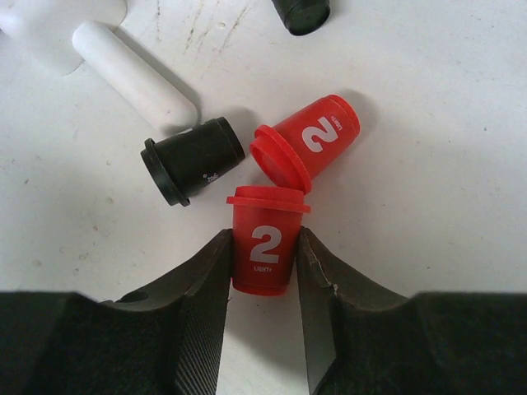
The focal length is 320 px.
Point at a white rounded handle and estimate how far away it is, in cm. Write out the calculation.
Location: (132, 74)
Opposite edges: (120, 94), (148, 64)
Apparent size = √((148 - 120)² + (94 - 64)²) = 41 px
Real size ≈ 2.3 cm
Depth = focal length × real size / apparent size = 320 × 2.3 / 41 = 18.0 cm
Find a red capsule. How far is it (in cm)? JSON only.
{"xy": [263, 247], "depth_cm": 12.9}
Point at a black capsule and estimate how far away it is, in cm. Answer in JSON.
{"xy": [193, 160], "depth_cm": 14.4}
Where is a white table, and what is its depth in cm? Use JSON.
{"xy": [428, 214], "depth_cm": 14.1}
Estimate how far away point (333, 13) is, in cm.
17.6
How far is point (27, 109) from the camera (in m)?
0.211
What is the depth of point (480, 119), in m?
0.145
